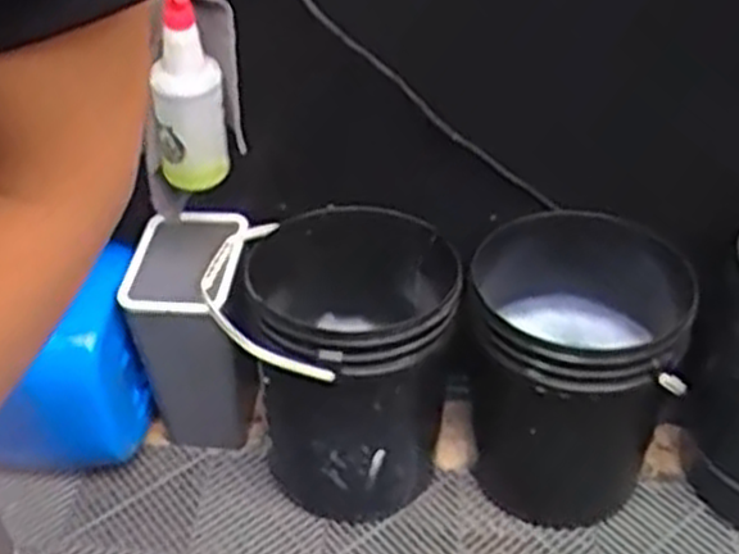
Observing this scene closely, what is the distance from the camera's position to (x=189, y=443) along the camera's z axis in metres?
1.62

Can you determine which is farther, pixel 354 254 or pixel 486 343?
pixel 354 254

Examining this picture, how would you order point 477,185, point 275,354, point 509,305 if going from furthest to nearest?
1. point 509,305
2. point 477,185
3. point 275,354

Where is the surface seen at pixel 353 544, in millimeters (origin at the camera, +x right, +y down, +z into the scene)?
(-24, 394, 1471)

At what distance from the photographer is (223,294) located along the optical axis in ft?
4.42

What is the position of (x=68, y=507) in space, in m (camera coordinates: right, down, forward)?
(-0.462, 0.354, 1.514)

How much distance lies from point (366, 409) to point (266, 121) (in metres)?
0.42

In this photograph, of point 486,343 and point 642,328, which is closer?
point 486,343

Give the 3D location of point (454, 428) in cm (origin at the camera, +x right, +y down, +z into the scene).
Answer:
(13.5, 24.1, 159.0)

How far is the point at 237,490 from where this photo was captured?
155.1 centimetres

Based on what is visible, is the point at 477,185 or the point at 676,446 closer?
the point at 477,185

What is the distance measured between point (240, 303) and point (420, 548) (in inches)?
18.57

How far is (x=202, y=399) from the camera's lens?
1616 millimetres

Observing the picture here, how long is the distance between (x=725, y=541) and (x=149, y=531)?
85.0 cm

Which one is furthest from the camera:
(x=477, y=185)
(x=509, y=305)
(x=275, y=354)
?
(x=509, y=305)

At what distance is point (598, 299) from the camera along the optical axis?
1.49 meters

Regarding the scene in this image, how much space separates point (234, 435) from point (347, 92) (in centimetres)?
61.1

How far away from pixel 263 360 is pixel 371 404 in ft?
0.54

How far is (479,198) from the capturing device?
1.43 m

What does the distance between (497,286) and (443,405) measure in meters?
0.21

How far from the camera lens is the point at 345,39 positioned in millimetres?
1237

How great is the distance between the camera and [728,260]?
50.91 inches

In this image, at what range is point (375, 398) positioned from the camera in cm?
134.2
